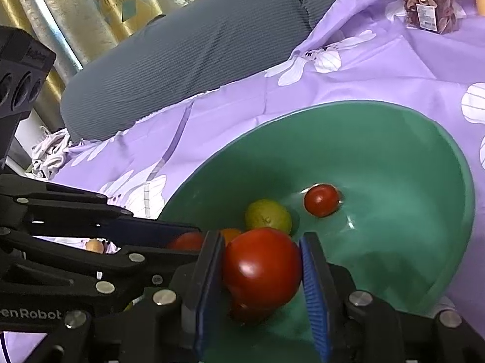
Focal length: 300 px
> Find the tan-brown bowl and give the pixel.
Tan-brown bowl not found
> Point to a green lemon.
268,215
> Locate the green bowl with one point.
435,147
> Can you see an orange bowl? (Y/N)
N
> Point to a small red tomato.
321,200
